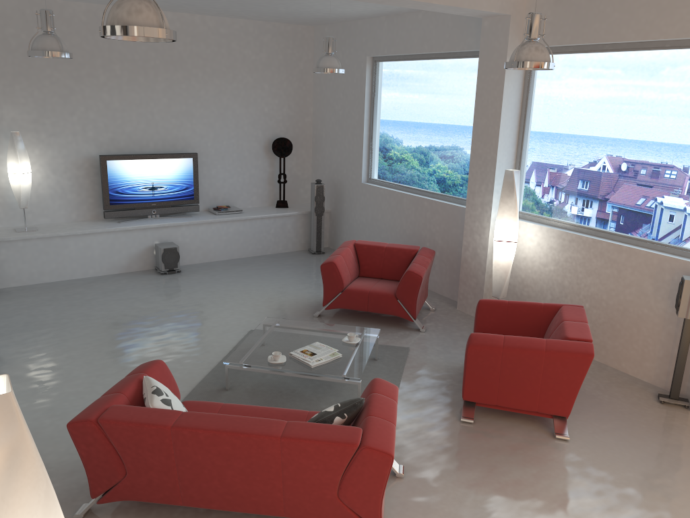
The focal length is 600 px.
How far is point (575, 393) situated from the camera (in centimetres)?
451

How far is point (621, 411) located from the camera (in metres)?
4.98

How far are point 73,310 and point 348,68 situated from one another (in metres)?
5.11

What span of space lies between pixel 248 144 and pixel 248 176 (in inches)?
19.7

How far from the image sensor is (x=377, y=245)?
718cm

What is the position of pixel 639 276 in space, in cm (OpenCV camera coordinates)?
(269, 16, 546)

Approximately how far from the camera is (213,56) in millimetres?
8800

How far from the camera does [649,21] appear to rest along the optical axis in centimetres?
511

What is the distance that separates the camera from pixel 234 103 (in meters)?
9.15

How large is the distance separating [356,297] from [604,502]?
3366mm

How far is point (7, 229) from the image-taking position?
769 cm

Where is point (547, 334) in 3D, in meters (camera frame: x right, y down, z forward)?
(1.74, 0.65, 5.13)

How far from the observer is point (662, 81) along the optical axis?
5.20 m

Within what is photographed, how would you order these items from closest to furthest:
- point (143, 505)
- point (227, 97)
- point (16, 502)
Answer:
point (16, 502) → point (143, 505) → point (227, 97)

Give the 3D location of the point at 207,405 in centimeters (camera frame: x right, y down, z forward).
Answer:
(-94, 100, 406)

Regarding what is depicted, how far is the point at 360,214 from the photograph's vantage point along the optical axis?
9.09m

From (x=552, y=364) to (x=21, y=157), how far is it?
6623 millimetres

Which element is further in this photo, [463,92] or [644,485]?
[463,92]

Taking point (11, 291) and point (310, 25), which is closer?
point (11, 291)

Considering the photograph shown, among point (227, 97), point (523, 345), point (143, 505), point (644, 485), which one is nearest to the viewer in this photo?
point (143, 505)

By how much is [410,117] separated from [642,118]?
10.8 feet

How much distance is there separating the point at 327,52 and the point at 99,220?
13.2 ft

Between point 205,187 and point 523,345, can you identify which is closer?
point 523,345
